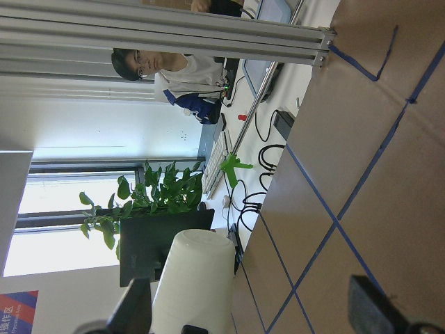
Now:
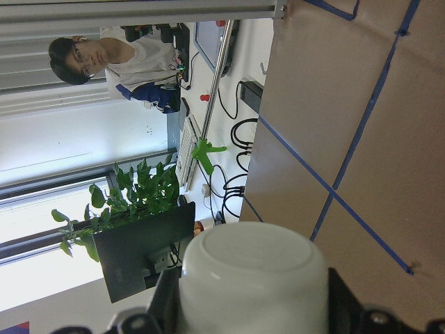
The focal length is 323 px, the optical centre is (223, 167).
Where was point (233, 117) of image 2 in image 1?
[264, 140]
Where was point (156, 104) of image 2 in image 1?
[196, 114]
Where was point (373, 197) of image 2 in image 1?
[368, 232]
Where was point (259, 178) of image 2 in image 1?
[276, 198]
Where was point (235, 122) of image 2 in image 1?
[264, 145]
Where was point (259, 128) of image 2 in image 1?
[284, 154]
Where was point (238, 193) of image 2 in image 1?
[255, 209]
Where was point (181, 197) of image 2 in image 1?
[201, 204]
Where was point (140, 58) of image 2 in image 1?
[190, 70]
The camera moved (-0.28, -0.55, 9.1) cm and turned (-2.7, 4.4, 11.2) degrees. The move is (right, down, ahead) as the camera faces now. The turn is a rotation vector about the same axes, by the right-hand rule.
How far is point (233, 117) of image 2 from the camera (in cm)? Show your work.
Match in image 1: (264, 140)
Lens distortion: small
Corrected for the turn = (264, 140) rotated by (2.7, -4.4, -11.2) degrees = (232, 120)
Shift in y = 120 - 117 = 3 px, too small to triangulate
Depth by eye: about 94.4 cm
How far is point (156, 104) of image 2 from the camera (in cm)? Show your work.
Match in image 1: (196, 114)
Lens distortion: small
Corrected for the turn = (196, 114) rotated by (2.7, -4.4, -11.2) degrees = (159, 107)
Shift in x = 159 - 156 = 3 px, too small to triangulate
Depth by eye: about 167.4 cm
